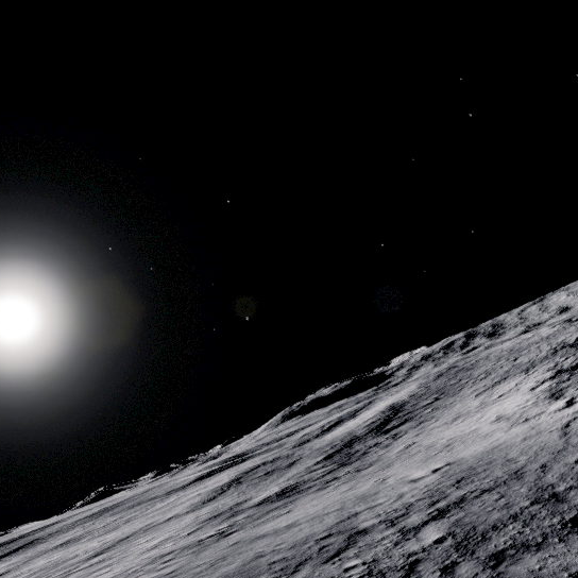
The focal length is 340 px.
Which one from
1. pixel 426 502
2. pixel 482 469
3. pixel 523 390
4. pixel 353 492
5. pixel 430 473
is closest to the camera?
pixel 426 502

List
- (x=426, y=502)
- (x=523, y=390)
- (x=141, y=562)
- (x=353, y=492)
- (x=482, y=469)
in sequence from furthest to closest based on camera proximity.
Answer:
1. (x=523, y=390)
2. (x=141, y=562)
3. (x=353, y=492)
4. (x=482, y=469)
5. (x=426, y=502)

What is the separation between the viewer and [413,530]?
10.3 metres

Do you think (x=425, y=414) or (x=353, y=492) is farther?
(x=425, y=414)

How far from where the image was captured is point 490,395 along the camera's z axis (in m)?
27.4

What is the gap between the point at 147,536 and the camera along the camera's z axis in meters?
25.6

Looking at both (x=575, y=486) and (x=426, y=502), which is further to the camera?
(x=426, y=502)

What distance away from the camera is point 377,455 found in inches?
944

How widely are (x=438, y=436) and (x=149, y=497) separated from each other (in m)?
52.0

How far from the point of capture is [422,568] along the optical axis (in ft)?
26.6

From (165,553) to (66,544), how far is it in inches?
1324

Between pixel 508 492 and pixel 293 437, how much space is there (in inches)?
2263

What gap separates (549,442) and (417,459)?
728 cm

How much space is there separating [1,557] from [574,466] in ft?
246

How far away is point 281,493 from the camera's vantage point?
2305cm

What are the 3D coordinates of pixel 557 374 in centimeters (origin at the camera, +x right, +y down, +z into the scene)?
(2051, 673, 2445)

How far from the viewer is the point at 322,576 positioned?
9599 millimetres

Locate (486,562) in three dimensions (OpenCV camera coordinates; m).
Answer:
(4.68, 6.54, 7.45)

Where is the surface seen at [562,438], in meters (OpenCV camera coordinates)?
(11.07, 6.13, 12.80)

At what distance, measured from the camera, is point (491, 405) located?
79.9 feet

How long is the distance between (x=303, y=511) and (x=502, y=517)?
34.5ft

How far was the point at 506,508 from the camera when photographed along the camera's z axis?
31.0ft

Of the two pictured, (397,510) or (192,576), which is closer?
(397,510)
